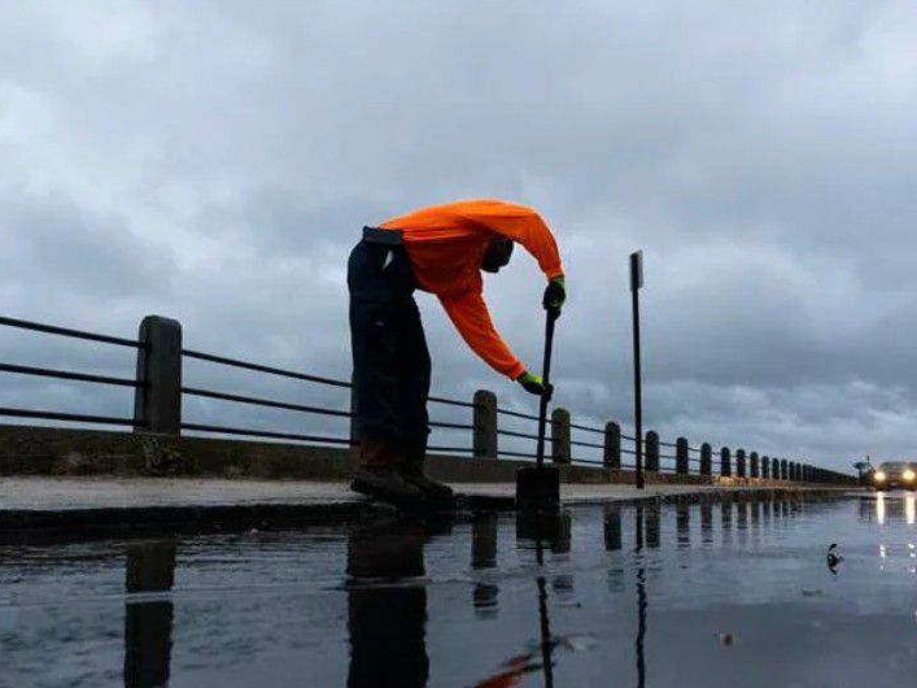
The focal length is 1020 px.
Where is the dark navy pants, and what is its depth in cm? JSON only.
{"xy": [388, 347], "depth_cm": 420.4}
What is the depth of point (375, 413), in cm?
424.5
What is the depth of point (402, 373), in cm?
435.4
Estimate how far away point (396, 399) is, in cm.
428.4
